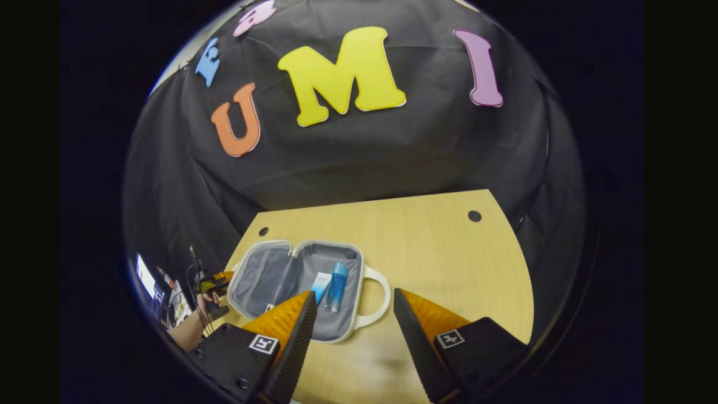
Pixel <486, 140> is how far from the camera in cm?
about 58.7 centimeters
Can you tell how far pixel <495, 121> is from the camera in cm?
about 53.0 centimeters
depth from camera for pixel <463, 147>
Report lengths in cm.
about 62.7 centimeters
